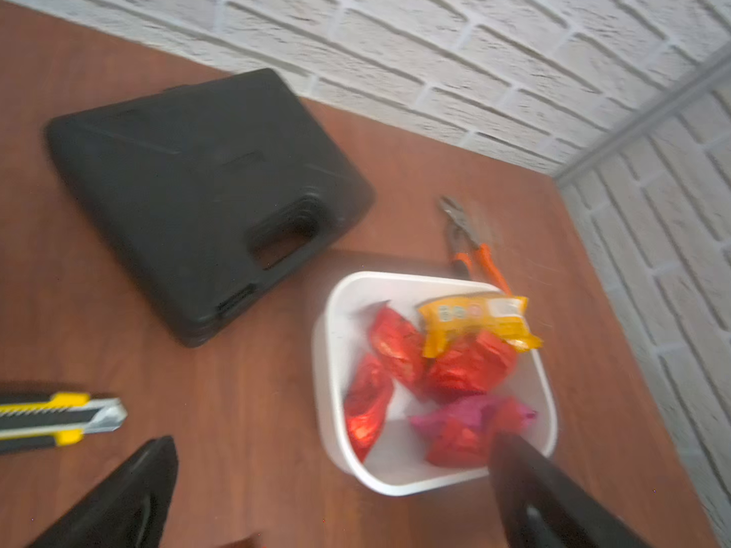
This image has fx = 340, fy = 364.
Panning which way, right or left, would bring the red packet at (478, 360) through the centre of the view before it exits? right
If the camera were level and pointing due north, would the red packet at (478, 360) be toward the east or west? east
